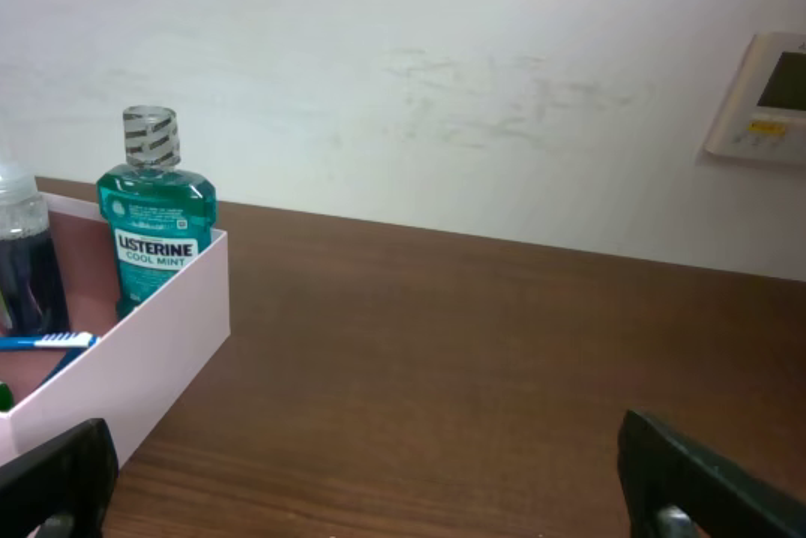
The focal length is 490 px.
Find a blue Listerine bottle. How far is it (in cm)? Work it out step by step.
Pixel: (159, 200)
Endpoints: (104, 215), (215, 197)
Size in pixels = √((215 − 104)² + (215 − 197)²) = 112 px
Physical size ≈ 7.5 cm
Depth = focal length × physical size / size in pixels = 490 × 7.5 / 112 = 32.8 cm
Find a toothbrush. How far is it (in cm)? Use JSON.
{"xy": [65, 340], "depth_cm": 34.5}
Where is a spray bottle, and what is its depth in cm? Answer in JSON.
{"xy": [2, 201], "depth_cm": 30.8}
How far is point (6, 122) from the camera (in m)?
0.629
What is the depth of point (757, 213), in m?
0.568
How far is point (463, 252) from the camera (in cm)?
56.8
